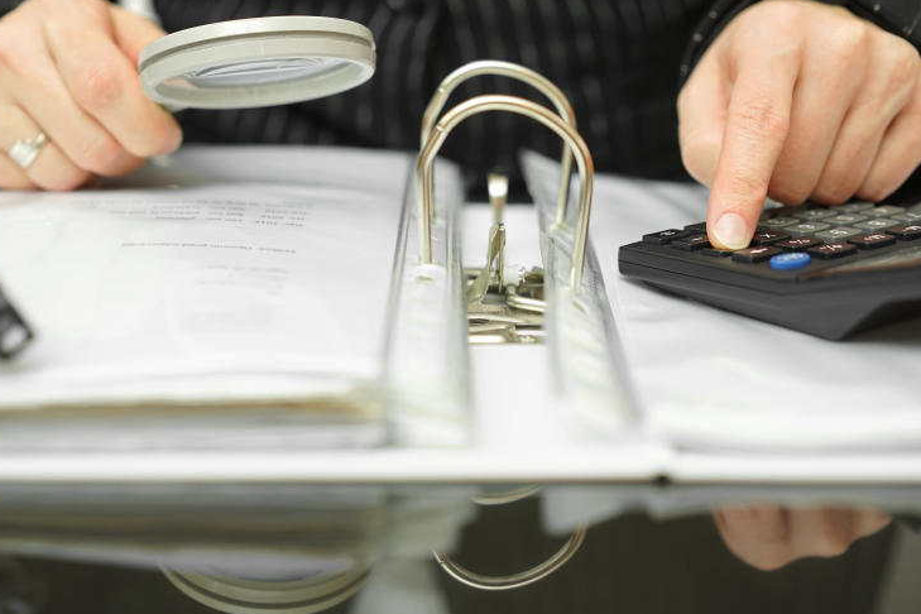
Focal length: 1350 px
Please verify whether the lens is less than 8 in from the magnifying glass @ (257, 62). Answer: No
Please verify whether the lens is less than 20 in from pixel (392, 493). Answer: Yes
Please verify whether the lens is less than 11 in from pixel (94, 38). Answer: No
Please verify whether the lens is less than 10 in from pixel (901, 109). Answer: No
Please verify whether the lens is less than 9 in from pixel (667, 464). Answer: No
